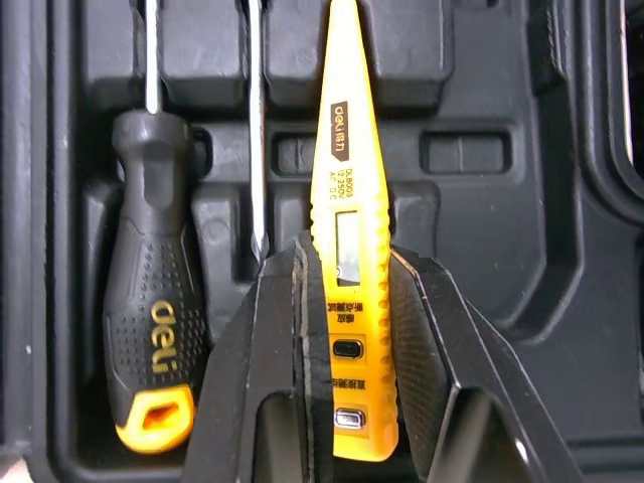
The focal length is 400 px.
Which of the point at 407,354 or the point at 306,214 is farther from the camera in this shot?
the point at 306,214

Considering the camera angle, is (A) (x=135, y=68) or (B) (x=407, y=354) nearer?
(B) (x=407, y=354)

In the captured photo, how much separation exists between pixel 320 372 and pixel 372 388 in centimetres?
3.0

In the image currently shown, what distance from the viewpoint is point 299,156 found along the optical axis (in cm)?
11.9

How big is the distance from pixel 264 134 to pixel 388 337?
0.214ft

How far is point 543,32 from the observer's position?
0.110 metres

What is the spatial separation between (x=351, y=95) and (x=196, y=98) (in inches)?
1.71

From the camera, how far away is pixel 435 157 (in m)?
0.122

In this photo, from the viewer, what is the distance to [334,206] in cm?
9.6

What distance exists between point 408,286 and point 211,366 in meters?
0.039

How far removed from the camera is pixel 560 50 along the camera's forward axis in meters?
0.106

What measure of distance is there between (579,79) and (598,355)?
2.99 inches

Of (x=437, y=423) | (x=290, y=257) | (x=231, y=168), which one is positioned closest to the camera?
(x=437, y=423)

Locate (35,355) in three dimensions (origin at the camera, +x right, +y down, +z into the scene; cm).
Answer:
(-7.0, 2.8, 9.6)

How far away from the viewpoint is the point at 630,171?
10.0 cm

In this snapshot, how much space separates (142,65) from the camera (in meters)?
0.104

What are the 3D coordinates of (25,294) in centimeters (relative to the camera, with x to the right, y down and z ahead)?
(-7.2, 1.3, 9.5)

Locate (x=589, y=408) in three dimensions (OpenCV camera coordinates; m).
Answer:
(0.076, 0.048, 0.111)

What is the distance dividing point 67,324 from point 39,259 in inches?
0.68

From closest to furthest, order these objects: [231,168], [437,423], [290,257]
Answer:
[437,423], [290,257], [231,168]

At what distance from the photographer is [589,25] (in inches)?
3.99

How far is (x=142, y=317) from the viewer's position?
0.097 m
